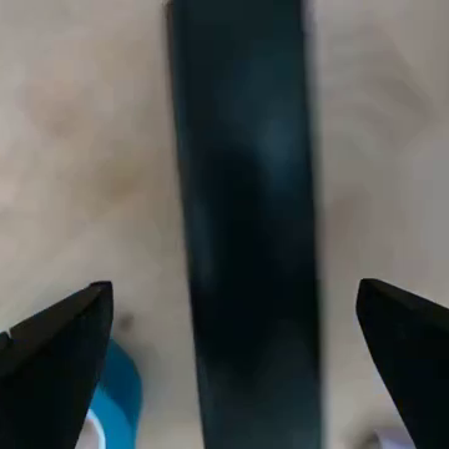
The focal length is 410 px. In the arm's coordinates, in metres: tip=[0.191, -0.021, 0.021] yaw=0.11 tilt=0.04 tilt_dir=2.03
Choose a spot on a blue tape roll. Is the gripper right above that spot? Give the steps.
Blue tape roll: pixel (116, 400)
Going straight down, the gripper lands at: (225, 250)
Gap right in the picture ~ -0.036 m
Gap up in the picture ~ -0.046 m
Picture right, in the arm's axes = (cos(yaw), sin(yaw)) = (cos(0.11), sin(0.11)) = (0.994, 0.110)
Picture up, in the arm's axes = (-sin(yaw), cos(yaw)) = (-0.110, 0.994)
Move = gap right * picture right + gap up * picture up = -0.036 * (0.994, 0.110) + (-0.046) * (-0.110, 0.994) = (-0.031, -0.050) m
Goal = tip + move = (0.191, -0.021) + (-0.031, -0.050) = (0.160, -0.071) m
Distance to move = sqrt((-0.031)**2 + (-0.050)**2) = 0.059 m
Lined up (within 0.02 m)? 0.059 >= 0.02, so no
